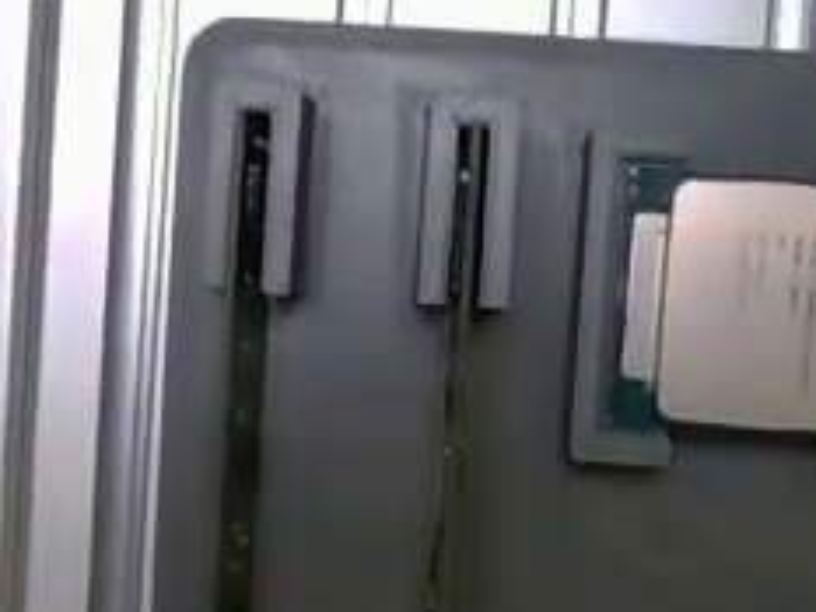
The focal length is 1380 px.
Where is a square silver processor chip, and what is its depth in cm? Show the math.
Location: (775, 267)
Endpoints: (761, 427), (782, 183)
Apparent size = sqrt((782 - 761)^2 + (427 - 183)^2) = 245 px
Physical size: about 4.1 cm
Depth = focal length * physical size / apparent size = 1380 * 4.1 / 245 = 23.1 cm
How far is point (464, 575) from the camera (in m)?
0.25
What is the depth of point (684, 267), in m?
0.23
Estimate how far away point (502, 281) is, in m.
0.23
